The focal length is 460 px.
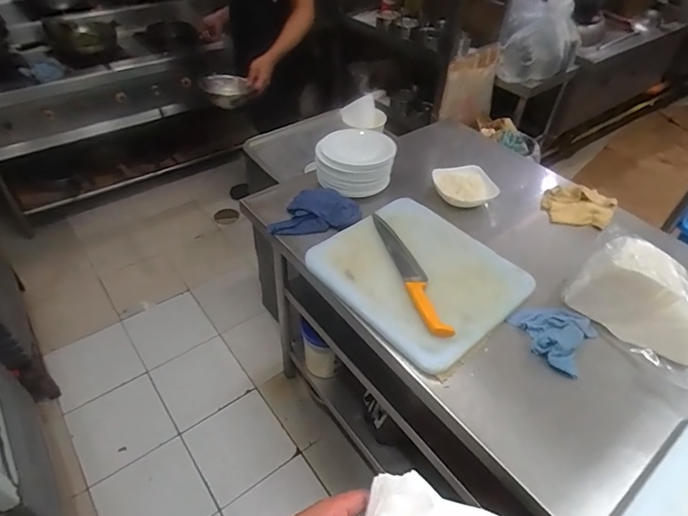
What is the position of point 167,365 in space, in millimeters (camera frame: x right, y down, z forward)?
(-674, 411, 1744)

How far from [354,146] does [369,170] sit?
0.079 metres

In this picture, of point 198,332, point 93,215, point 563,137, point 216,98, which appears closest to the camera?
point 216,98

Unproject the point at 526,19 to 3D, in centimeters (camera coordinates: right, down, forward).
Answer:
(74.4, -97.3, 186.7)

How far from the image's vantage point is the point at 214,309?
1.971 metres

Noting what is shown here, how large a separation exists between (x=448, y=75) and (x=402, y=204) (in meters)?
1.001

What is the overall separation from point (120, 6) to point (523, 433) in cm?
252.6

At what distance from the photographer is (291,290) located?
1388 millimetres

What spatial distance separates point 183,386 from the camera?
169.6 centimetres

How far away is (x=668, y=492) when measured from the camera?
65.9 centimetres

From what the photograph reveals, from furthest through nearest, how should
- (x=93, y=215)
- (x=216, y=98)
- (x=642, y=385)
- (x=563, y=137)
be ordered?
1. (x=563, y=137)
2. (x=93, y=215)
3. (x=216, y=98)
4. (x=642, y=385)

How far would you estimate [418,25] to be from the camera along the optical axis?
1.930 metres

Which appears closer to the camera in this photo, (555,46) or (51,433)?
(51,433)

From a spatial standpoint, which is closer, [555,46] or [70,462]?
[70,462]

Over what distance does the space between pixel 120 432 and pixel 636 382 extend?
153.1cm

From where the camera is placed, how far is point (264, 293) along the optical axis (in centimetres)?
193.9

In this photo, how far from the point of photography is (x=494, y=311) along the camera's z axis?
90.3cm

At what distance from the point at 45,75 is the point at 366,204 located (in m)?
1.517

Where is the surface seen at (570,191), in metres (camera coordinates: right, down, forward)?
(0.592, -0.174, 1.194)

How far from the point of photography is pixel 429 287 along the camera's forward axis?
36.13 inches

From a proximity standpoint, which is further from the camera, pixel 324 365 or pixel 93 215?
pixel 93 215

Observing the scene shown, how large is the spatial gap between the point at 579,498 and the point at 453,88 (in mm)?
1640

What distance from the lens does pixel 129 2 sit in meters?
2.231
